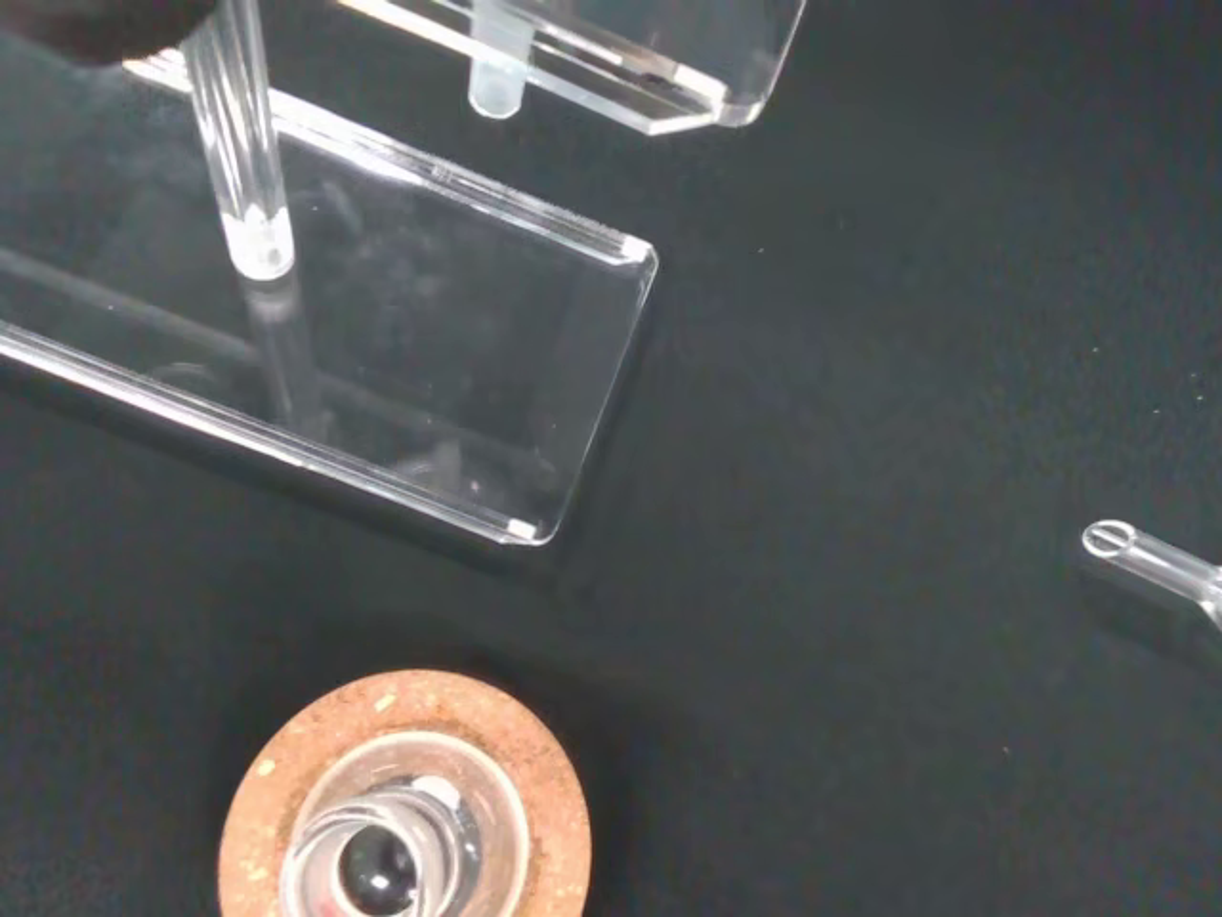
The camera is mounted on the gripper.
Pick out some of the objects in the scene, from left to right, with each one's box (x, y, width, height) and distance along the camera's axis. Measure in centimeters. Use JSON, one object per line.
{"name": "clear acrylic rack", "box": [0, 0, 802, 544], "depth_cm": 31.3}
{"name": "clear glass tube", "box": [181, 0, 113, 281], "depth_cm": 23.0}
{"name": "clear glass tube", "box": [468, 0, 67, 120], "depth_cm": 21.5}
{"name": "translucent plastic tube", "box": [1083, 520, 139, 109], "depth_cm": 33.1}

